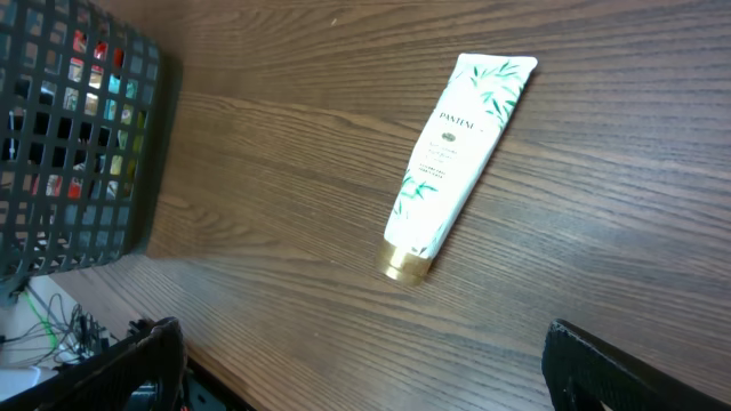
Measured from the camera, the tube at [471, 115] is 31.2 centimetres away.
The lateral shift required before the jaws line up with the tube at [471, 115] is 9.0 centimetres right.
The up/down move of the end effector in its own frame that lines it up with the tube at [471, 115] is 0.9 centimetres up.
